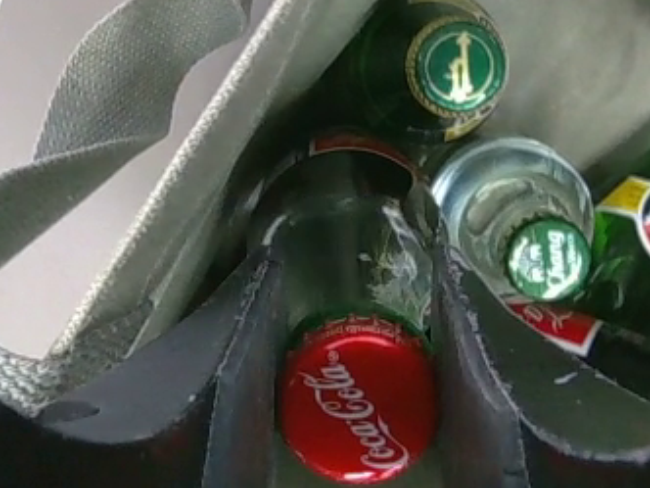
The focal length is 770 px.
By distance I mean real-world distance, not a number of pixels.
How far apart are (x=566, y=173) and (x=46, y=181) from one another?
0.19 meters

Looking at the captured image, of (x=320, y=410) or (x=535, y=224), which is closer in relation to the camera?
(x=320, y=410)

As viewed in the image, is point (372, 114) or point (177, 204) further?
point (372, 114)

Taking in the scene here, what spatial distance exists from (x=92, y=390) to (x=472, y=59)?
0.15m

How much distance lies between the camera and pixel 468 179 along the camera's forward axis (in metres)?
0.28

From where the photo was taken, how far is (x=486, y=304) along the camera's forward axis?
0.11 meters

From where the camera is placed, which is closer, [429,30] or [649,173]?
[429,30]

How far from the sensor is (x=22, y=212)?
144 millimetres

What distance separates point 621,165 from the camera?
14.86 inches

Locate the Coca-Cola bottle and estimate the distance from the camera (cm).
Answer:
(359,394), 12.5 cm

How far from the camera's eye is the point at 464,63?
207mm

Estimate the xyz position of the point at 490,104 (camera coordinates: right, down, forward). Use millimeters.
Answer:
(47, -39, 212)

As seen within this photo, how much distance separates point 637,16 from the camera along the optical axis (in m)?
0.37

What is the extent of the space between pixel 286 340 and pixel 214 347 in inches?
1.35

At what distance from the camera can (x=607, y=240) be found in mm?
347

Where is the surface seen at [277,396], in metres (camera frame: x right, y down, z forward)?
(-0.007, 0.023, 0.122)

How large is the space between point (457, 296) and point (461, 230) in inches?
6.16

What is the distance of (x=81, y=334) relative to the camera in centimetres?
10.9
